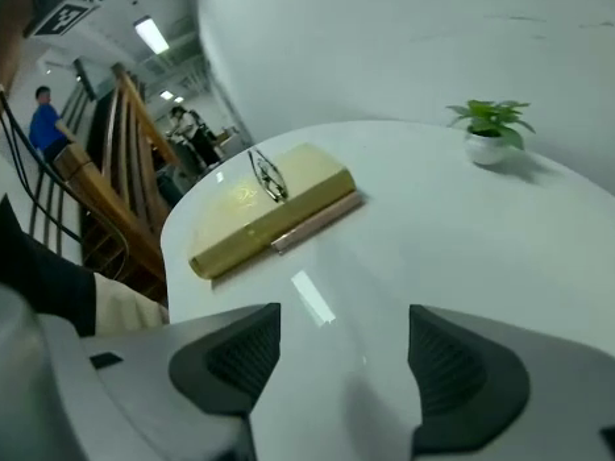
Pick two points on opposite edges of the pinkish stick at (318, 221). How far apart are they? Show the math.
Physical size ~ 12.4 cm
Edges: (275, 249), (362, 194)
Apparent size = sqrt((362 - 275)**2 + (249 - 194)**2) = 103 px
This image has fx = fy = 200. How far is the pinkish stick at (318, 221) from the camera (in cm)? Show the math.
Depth = focal length * physical size / apparent size = 200 * 12.4 / 103 = 24.1 cm
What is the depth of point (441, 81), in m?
0.277
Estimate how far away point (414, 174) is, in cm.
25.7
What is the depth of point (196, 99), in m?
3.768
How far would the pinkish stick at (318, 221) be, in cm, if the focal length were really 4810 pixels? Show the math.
Depth = focal length * physical size / apparent size = 4810 * 12.4 / 103 = 579.1 cm
